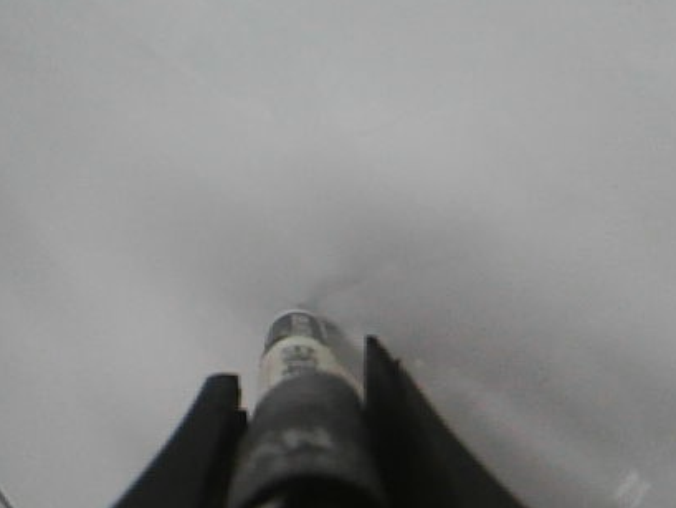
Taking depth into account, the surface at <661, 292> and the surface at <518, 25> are 0.059 m apart.
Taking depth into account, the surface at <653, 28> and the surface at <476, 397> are 0.090 m apart.
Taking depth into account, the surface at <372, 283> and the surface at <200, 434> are 0.112 m apart.
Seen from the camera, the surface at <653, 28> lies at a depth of 0.150 m.
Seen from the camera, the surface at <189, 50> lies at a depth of 0.212 m.
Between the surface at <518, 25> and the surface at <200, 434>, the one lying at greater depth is the surface at <518, 25>.
